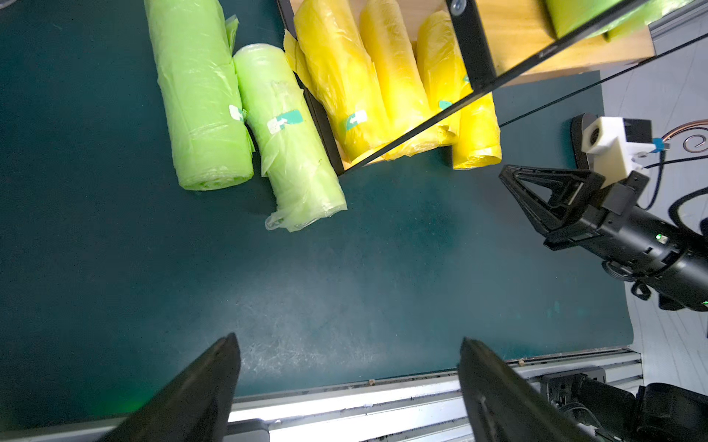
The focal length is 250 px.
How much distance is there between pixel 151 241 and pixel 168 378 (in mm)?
95

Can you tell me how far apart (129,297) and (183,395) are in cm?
16.1

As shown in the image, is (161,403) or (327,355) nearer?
(161,403)

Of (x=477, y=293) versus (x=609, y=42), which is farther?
(x=477, y=293)

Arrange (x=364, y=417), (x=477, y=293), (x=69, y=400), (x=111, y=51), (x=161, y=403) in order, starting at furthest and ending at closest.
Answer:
(x=477, y=293), (x=364, y=417), (x=111, y=51), (x=69, y=400), (x=161, y=403)

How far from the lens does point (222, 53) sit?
18.4 cm

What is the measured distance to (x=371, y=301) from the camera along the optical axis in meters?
0.265

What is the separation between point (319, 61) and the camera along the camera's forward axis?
0.209 meters

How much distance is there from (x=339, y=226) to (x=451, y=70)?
0.205m

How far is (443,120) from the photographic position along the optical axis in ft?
0.886

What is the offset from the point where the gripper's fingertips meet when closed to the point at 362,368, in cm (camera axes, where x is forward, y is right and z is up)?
(15.6, 1.2, -9.7)

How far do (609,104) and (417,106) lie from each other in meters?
0.773

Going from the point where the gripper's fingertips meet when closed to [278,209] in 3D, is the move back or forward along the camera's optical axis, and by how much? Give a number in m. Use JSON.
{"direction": "forward", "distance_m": 0.115}

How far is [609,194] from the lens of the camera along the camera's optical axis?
0.225 metres

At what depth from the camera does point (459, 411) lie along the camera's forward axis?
0.299 metres

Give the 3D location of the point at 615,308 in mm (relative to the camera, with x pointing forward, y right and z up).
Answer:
(520, 557, -189)

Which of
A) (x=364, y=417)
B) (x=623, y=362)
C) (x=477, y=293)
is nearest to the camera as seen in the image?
(x=364, y=417)

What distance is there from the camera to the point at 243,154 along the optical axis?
182 millimetres

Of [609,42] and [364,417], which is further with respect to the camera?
[364,417]

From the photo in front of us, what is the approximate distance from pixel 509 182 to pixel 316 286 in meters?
0.234

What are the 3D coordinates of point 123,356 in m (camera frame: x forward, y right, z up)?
(0.172, -0.158, -0.094)

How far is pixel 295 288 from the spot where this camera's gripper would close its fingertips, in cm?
14.6

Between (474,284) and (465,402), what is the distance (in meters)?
0.288

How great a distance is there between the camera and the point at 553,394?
378 mm

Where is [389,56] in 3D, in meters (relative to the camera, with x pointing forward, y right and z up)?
(0.240, 0.038, 0.141)

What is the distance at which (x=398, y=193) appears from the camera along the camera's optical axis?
29.9 centimetres

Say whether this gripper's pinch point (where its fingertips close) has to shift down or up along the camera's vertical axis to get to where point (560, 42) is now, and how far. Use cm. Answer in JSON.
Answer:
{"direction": "up", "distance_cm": 11.7}
